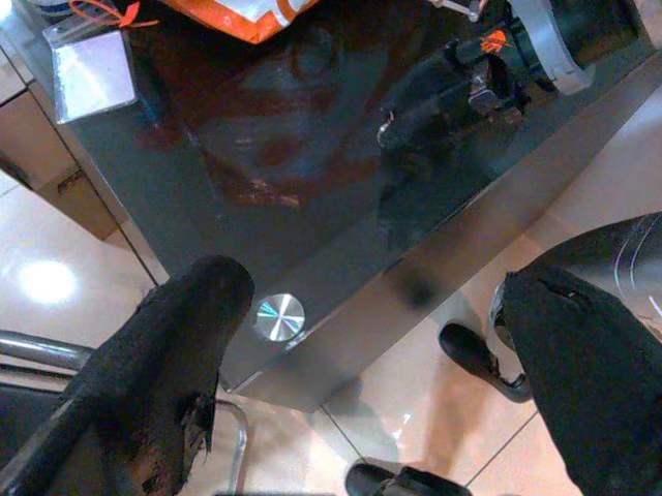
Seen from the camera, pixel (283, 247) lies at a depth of 268 millimetres.
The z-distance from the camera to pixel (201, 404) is 74 millimetres.
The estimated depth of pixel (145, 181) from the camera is 285 millimetres.
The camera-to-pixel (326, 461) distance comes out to 674 millimetres.
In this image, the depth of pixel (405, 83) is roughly 286 millimetres.
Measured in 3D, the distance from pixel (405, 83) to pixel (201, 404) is 267 millimetres.
